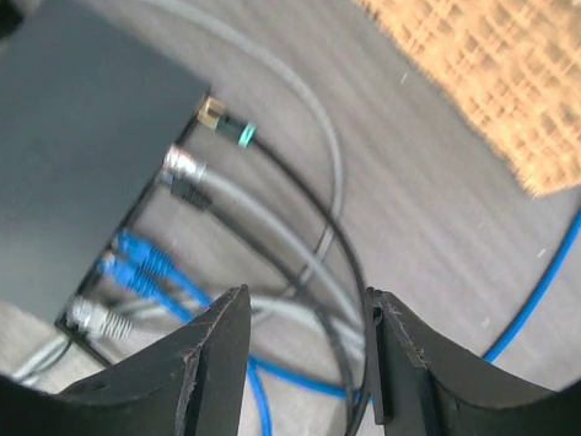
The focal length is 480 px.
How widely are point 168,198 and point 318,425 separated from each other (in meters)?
0.171

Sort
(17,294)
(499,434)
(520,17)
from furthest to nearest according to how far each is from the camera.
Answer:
1. (17,294)
2. (520,17)
3. (499,434)

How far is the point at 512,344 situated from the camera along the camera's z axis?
31.8cm

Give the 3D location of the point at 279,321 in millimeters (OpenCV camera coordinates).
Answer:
(-7, 65, 303)

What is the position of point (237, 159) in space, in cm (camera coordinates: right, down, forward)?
(-3.3, -3.7, 30.7)

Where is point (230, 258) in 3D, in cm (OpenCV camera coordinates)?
(-3.7, 2.5, 30.1)

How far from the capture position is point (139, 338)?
29.0cm

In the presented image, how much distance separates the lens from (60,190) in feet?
0.849

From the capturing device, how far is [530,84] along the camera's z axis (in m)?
0.254

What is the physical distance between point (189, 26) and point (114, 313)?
0.181m

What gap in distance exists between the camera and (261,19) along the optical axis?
1.034 feet

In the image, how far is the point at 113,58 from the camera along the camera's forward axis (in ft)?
0.905

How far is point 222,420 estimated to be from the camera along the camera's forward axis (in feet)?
0.351

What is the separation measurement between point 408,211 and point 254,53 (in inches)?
5.60

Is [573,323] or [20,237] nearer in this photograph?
[20,237]

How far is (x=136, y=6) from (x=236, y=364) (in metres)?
0.261

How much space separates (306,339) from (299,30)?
0.655 feet

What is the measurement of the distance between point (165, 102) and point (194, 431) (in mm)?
224

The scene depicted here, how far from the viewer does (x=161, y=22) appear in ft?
1.011

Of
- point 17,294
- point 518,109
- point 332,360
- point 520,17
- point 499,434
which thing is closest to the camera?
point 499,434

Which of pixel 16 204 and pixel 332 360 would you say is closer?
pixel 16 204

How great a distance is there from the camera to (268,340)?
30.0 cm

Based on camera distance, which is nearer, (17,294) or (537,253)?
(17,294)
